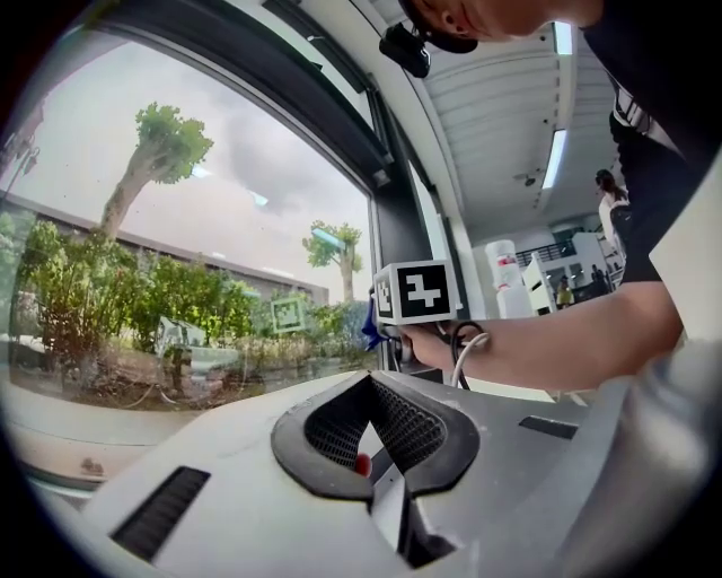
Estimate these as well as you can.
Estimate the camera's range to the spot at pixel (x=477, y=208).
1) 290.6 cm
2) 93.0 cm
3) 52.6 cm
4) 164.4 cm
1
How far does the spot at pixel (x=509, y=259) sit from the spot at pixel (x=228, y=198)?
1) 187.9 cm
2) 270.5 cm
1
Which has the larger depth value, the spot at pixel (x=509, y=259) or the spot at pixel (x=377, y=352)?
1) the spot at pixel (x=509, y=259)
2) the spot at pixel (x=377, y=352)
1
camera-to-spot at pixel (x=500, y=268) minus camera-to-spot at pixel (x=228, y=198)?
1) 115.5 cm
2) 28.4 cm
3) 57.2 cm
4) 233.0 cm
1
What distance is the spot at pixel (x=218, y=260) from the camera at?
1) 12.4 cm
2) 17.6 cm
2
